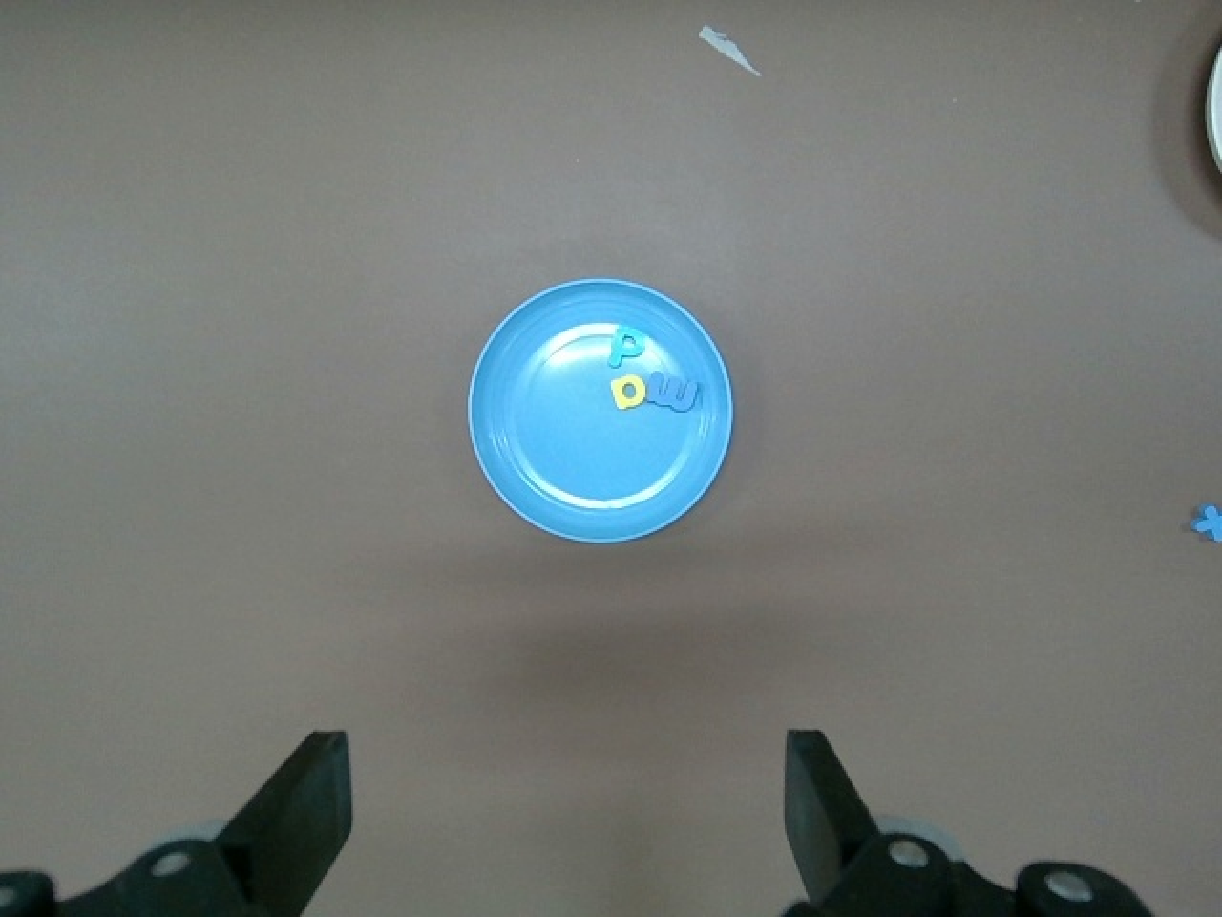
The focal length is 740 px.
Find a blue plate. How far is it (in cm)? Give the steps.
Location: (600, 409)
Edge pixels: (507, 317), (693, 504)
Size in pixels = √((693 − 507)² + (504 − 317)²) = 264 px
True size ≈ 19.8 cm
Depth = focal length × true size ÷ size in pixels = 740 × 19.8 ÷ 264 = 55.5 cm
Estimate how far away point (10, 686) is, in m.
0.618
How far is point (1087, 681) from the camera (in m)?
0.591
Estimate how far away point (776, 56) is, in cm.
54.2
